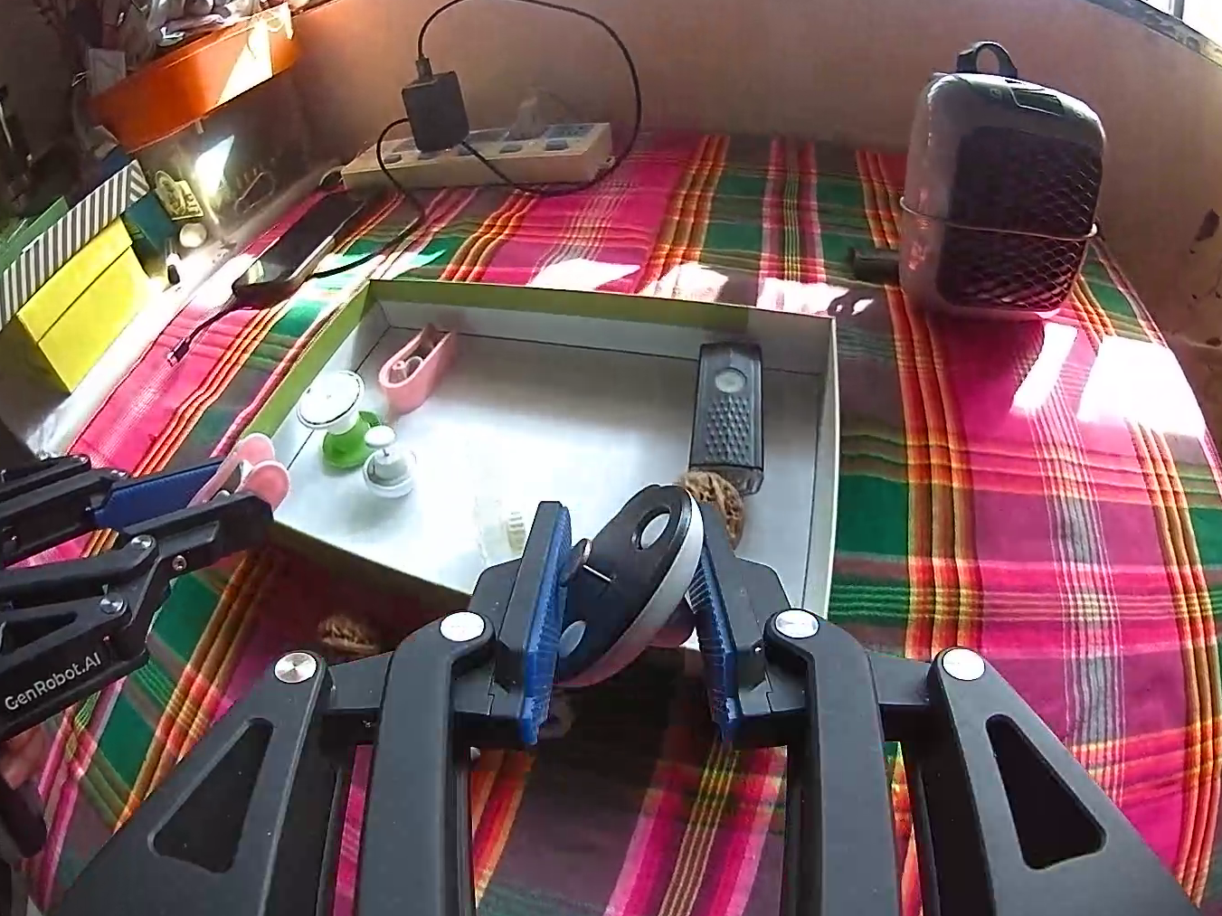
### If you moved straight from the lens to each object at the same pace, which trip, to the dark remote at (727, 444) or the power strip, would be slower?
the power strip

### If your eyes travel up the frame, which of the dark remote or the power strip is the final one they meet?
the power strip

